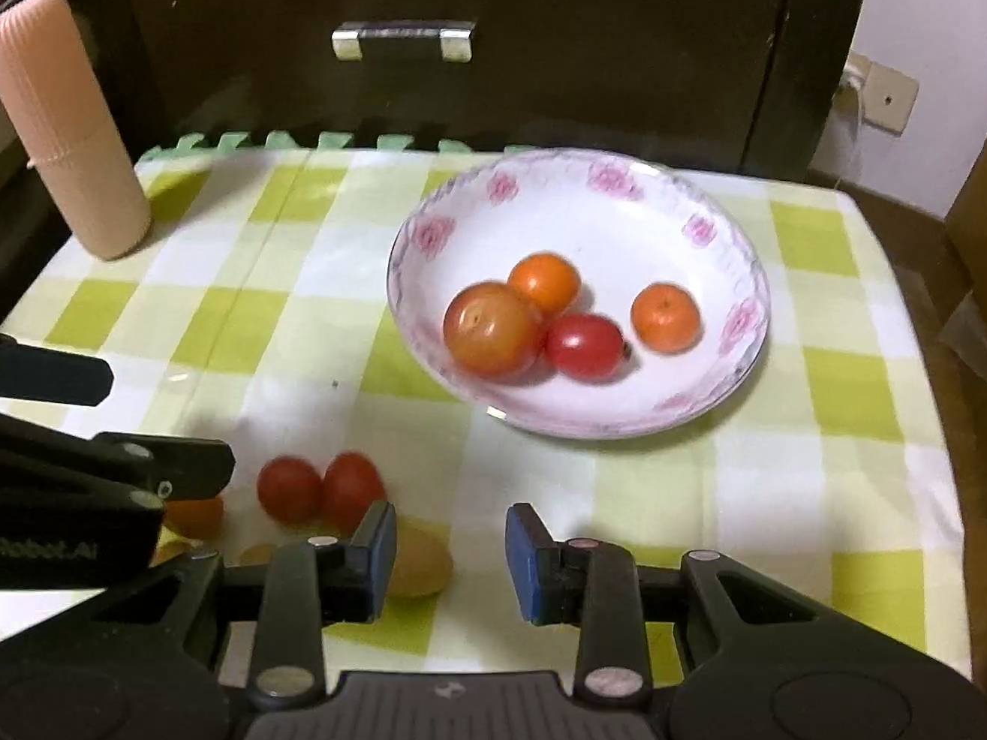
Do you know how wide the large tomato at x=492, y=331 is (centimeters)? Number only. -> 4.1
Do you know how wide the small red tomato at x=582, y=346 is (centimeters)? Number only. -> 3.5
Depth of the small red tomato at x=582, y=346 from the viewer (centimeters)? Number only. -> 22.8
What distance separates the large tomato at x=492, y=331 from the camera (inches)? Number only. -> 8.7
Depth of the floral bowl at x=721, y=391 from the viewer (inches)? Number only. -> 8.1
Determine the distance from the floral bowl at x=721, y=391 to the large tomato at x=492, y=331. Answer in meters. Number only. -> 0.096
